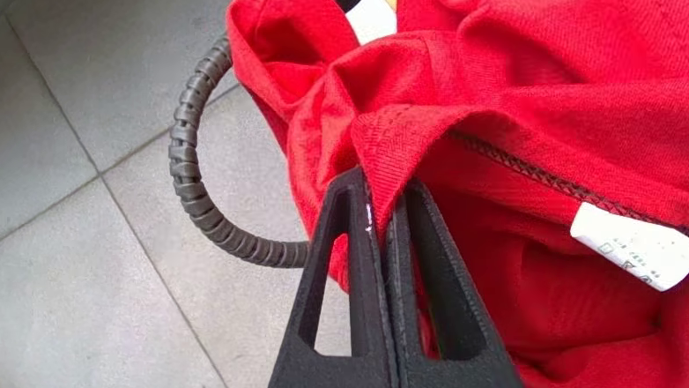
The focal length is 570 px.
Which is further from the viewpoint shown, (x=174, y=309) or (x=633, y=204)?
(x=174, y=309)

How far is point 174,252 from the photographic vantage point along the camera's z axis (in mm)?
775

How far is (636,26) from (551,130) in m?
0.034

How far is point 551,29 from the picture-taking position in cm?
15.1

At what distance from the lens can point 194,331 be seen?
31.87 inches

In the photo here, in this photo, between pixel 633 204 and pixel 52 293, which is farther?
pixel 52 293

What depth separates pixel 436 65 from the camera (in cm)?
16.3

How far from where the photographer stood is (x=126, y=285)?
82.8 centimetres

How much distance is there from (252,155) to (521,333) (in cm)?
55.5

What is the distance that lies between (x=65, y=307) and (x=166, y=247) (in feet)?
0.829

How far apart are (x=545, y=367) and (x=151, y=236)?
69.6 centimetres

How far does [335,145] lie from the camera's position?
0.151 m

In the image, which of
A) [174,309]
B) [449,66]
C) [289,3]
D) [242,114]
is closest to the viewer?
[449,66]

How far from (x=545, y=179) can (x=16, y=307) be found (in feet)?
3.341

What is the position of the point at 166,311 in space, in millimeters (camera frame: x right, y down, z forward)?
(-260, 170, 816)

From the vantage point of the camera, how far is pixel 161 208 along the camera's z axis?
761 mm

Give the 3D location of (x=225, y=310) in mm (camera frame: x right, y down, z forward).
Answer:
(-166, 160, 777)

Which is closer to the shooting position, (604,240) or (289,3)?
(604,240)

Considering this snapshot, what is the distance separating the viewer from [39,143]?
2.612ft

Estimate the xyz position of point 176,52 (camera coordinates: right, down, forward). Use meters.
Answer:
(-0.201, -0.167, 0.674)

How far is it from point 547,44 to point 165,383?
33.57 inches

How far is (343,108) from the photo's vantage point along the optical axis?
0.522 ft

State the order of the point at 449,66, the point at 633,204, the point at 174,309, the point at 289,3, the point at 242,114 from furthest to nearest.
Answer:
1. the point at 174,309
2. the point at 242,114
3. the point at 289,3
4. the point at 449,66
5. the point at 633,204
